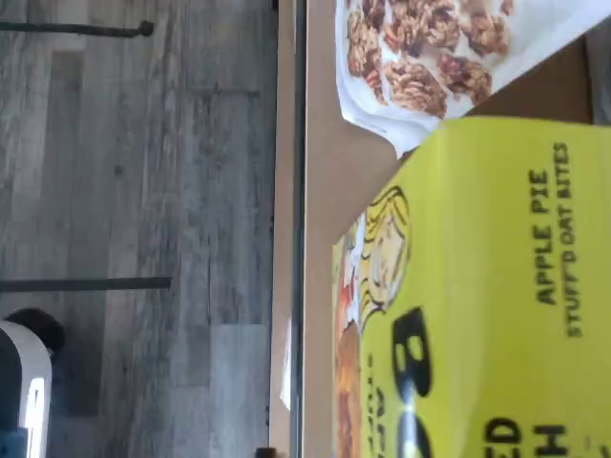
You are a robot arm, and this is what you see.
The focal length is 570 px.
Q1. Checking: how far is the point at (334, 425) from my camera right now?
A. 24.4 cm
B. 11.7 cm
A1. A

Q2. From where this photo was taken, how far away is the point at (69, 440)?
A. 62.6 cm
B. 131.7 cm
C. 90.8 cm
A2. C

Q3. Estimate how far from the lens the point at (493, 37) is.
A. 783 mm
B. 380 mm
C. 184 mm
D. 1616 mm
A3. C

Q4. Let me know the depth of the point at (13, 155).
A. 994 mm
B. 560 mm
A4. A

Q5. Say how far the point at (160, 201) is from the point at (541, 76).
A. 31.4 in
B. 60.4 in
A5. A

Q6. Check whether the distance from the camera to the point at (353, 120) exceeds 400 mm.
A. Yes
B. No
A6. B

